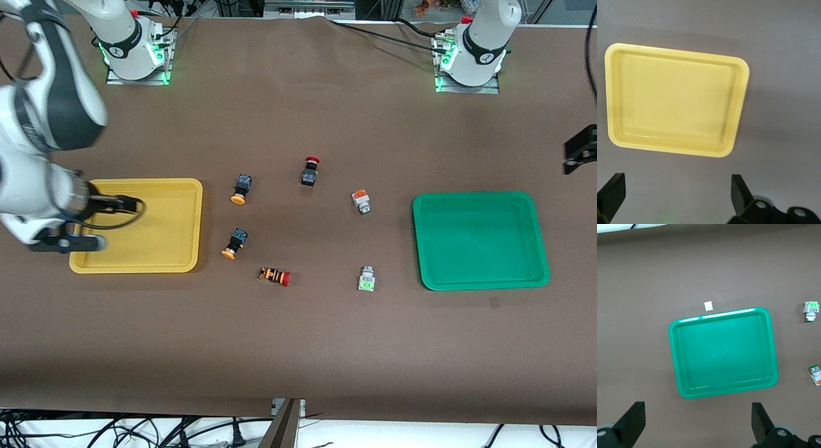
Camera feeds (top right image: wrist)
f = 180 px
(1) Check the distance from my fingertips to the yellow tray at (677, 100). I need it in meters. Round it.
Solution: 0.32 m
